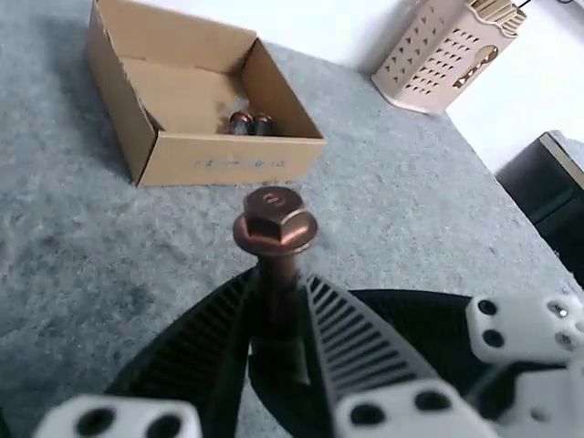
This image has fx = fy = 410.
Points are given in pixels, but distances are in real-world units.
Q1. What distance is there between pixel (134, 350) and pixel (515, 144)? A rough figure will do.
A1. 96 centimetres

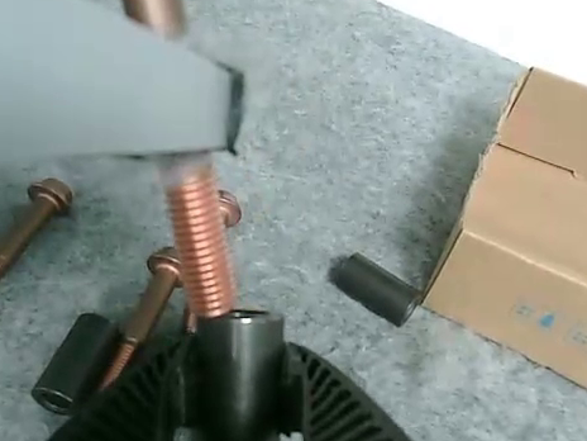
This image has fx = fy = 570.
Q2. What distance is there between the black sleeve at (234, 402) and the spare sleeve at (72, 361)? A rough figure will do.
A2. 11 centimetres

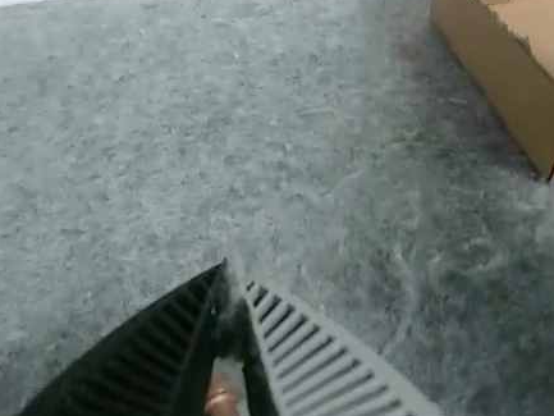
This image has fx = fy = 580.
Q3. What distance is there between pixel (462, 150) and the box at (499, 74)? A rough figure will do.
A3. 4 centimetres

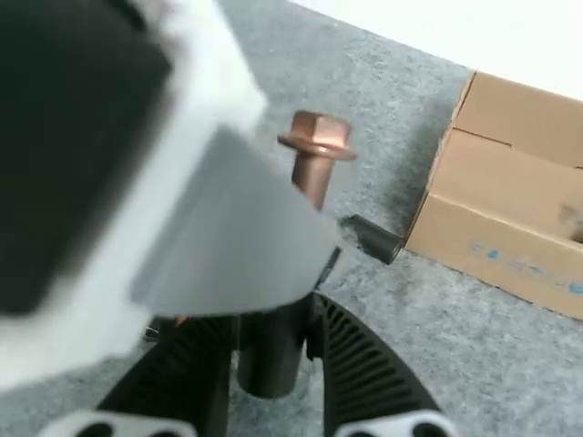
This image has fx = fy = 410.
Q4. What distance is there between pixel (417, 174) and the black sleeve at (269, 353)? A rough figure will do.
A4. 24 centimetres

